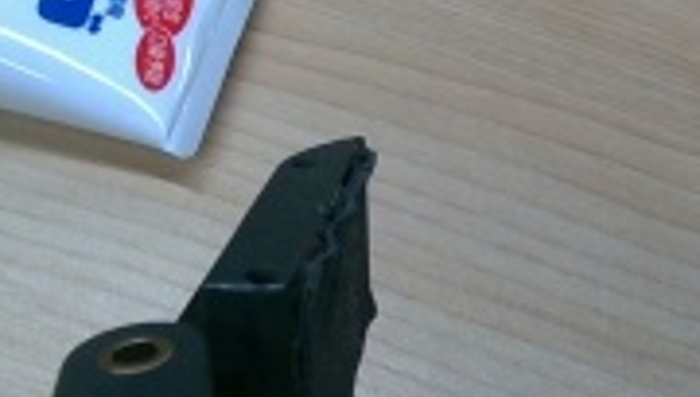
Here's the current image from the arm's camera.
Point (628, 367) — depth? It's 153 mm away.
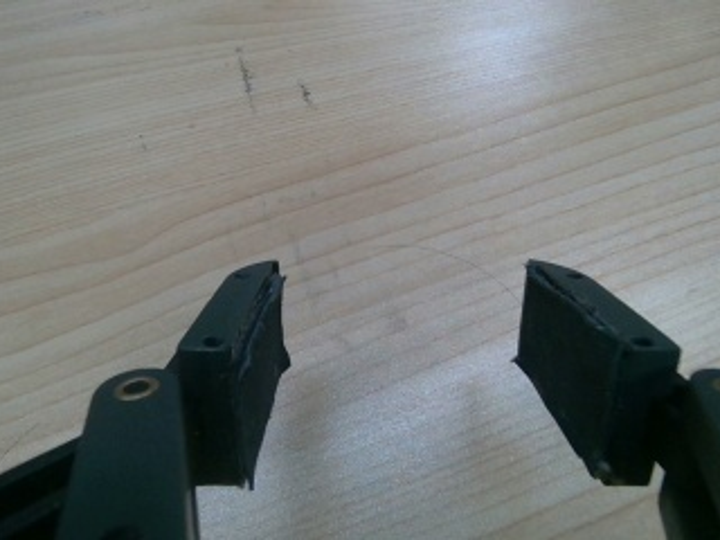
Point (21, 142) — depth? It's 181 mm away.
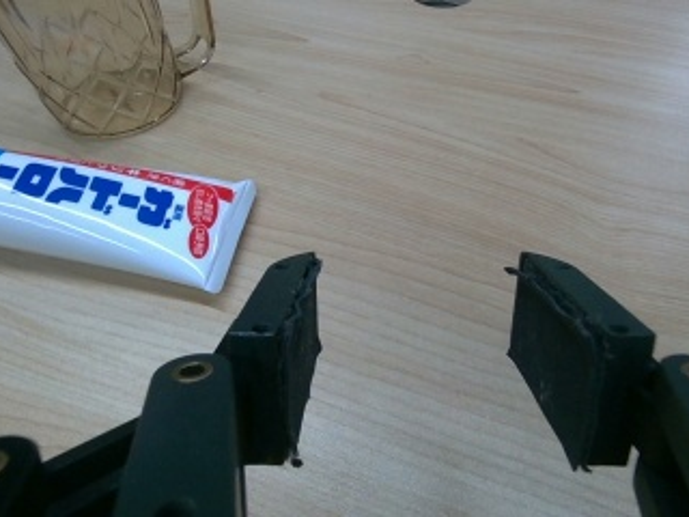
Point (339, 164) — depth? It's 238 mm away.
